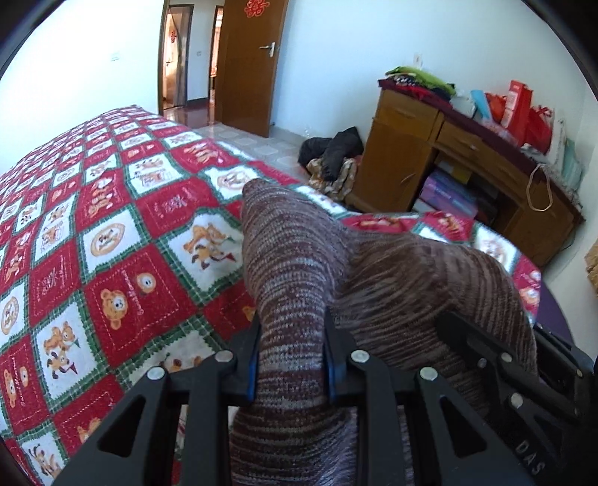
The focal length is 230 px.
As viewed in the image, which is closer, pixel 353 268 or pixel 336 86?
pixel 353 268

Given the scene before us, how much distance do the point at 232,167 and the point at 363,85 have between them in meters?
1.576

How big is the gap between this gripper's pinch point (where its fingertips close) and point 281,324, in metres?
0.047

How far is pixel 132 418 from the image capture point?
0.045 metres

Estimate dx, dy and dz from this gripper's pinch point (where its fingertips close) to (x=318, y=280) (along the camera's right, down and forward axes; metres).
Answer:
(0.012, -0.023, -0.028)

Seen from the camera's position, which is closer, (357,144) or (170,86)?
(357,144)

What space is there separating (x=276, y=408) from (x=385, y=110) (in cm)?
116.2

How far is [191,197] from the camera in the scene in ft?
0.861

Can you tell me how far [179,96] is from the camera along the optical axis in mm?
2864

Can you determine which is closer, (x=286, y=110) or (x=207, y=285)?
(x=207, y=285)

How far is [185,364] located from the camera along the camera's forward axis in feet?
0.461

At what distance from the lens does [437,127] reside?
74.1 cm

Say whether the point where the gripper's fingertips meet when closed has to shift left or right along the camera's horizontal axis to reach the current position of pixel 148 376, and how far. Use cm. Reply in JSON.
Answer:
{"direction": "left", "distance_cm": 4.9}

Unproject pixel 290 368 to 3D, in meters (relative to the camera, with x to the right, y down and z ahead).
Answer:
(-0.001, 0.039, 0.072)

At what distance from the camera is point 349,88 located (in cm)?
136.2

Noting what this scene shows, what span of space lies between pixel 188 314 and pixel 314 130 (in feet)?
6.573

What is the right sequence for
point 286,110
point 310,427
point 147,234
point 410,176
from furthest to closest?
point 286,110
point 410,176
point 147,234
point 310,427

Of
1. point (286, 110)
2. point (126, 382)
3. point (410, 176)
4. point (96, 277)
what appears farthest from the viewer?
point (286, 110)

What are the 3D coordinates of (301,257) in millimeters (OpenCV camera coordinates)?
(4, 1, 105)

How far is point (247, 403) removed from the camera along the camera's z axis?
6.4 cm

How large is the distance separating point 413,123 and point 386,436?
3.671 ft

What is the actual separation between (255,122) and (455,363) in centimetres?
245.7

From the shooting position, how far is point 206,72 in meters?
2.881

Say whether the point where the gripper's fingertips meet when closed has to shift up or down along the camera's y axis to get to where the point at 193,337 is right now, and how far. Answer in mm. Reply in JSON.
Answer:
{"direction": "down", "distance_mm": 27}

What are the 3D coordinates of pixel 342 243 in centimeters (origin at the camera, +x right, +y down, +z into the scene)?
(3.3, -0.8, 14.9)

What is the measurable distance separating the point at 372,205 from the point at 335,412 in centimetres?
125.4

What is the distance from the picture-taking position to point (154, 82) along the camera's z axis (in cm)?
141.2
